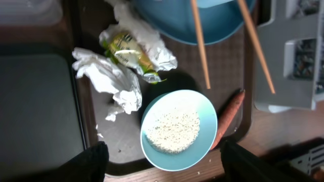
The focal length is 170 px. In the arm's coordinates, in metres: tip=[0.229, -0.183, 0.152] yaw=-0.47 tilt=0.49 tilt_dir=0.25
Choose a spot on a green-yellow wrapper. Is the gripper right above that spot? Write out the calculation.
Green-yellow wrapper: pixel (129, 50)
Spot straight below the gripper: (125, 103)
Error right in the image ≈ 0.002 m
Error up in the image ≈ 0.066 m
Image right, in the arm's axes = (cos(yaw), sin(yaw)) = (cos(-0.47), sin(-0.47)) = (0.892, -0.453)
Image up, in the arm's axes = (-sin(yaw), cos(yaw)) = (0.453, 0.892)
Move = error right × image right + error up × image up = 0.002 × (0.892, -0.453) + 0.066 × (0.453, 0.892) = (0.032, 0.058) m
New position = tip + move = (0.229, -0.183) + (0.032, 0.058) = (0.261, -0.125) m
Distance to move = √(0.032² + 0.058²) = 0.066 m
Lined up (within 0.02 m)? 0.066 ≥ 0.02, so no
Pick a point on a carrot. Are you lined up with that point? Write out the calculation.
Carrot: pixel (230, 119)
Spot straight below the gripper: (125, 103)
Error right in the image ≈ 0.185 m
Error up in the image ≈ -0.042 m
Image right, in the arm's axes = (cos(yaw), sin(yaw)) = (cos(-0.47), sin(-0.47)) = (0.892, -0.453)
Image up, in the arm's axes = (-sin(yaw), cos(yaw)) = (0.453, 0.892)
Move = error right × image right + error up × image up = 0.185 × (0.892, -0.453) + (-0.042) × (0.453, 0.892) = (0.146, -0.121) m
New position = tip + move = (0.229, -0.183) + (0.146, -0.121) = (0.375, -0.304) m
Distance to move = √(0.146² + (-0.121)²) = 0.190 m
Lined up (within 0.02 m)? 0.190 ≥ 0.02, so no
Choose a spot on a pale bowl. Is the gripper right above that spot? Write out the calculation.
Pale bowl: pixel (178, 128)
Spot straight below the gripper: (125, 103)
Error right in the image ≈ 0.086 m
Error up in the image ≈ -0.050 m
Image right, in the arm's axes = (cos(yaw), sin(yaw)) = (cos(-0.47), sin(-0.47)) = (0.892, -0.453)
Image up, in the arm's axes = (-sin(yaw), cos(yaw)) = (0.453, 0.892)
Move = error right × image right + error up × image up = 0.086 × (0.892, -0.453) + (-0.050) × (0.453, 0.892) = (0.054, -0.084) m
New position = tip + move = (0.229, -0.183) + (0.054, -0.084) = (0.283, -0.267) m
Distance to move = √(0.054² + (-0.084)²) = 0.100 m
Lined up (within 0.02 m)? 0.100 ≥ 0.02, so no
